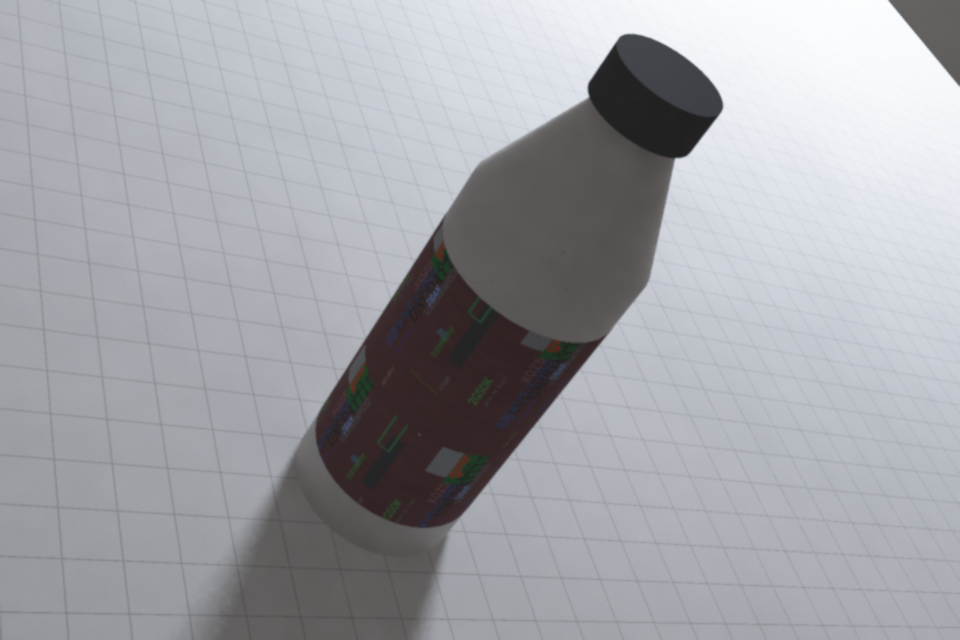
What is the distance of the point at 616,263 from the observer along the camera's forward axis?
1.009 feet

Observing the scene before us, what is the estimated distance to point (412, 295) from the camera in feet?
1.091

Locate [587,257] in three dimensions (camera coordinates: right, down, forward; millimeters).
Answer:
(26, -15, 304)

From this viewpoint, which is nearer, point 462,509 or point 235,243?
point 462,509

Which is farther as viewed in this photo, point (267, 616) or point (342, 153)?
point (342, 153)

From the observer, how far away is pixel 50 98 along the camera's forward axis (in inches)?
17.42

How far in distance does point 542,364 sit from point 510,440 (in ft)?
0.110

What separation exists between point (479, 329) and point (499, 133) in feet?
0.922

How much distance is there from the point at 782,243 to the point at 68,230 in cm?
38.0

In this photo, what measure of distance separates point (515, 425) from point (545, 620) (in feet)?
0.256

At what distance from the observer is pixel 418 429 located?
0.340m

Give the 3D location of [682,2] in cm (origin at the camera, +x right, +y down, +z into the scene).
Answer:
(13.3, -20.8, 82.9)

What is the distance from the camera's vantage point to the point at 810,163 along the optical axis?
745 millimetres

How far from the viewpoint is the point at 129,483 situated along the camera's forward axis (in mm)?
345

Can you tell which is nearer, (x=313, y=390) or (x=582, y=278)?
(x=582, y=278)

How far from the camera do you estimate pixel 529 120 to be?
0.608 m

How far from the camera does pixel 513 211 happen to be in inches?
12.02
